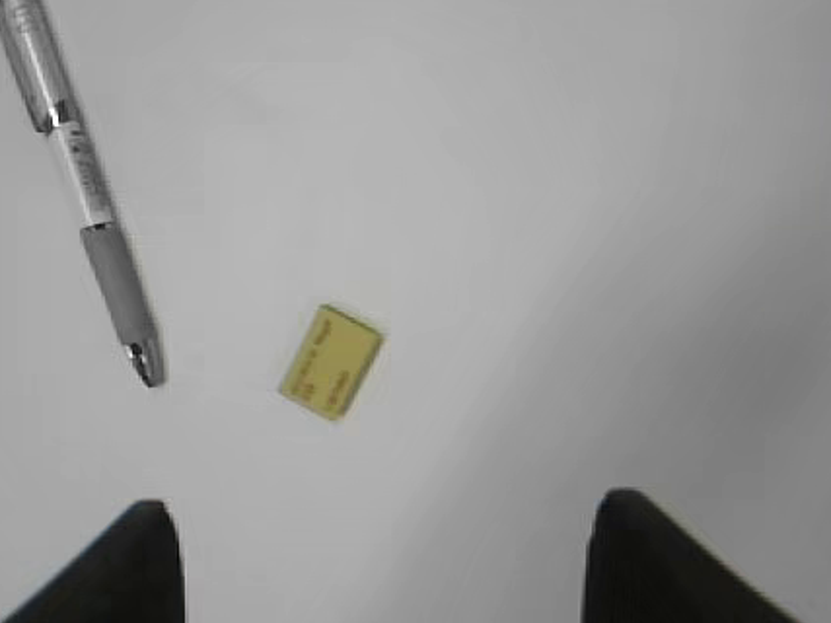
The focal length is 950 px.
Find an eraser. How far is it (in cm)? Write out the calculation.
Pixel: (337, 355)
Opposite edges: (309, 408), (354, 317)
Size in pixels = √((354 - 309)² + (408 - 317)²) = 102 px
Actual size ≈ 3.3 cm
Depth = focal length × actual size / size in pixels = 950 × 3.3 / 102 = 30.7 cm
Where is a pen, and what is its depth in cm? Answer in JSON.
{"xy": [22, 20], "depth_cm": 30.1}
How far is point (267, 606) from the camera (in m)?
0.33
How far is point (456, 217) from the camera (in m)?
0.30
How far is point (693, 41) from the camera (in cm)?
29.2
